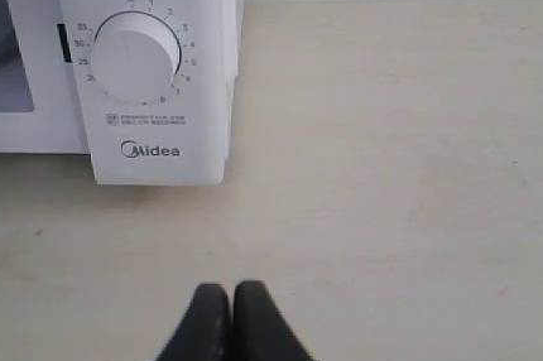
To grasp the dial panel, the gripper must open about four centimetres.
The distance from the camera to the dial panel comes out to thirty-two centimetres.
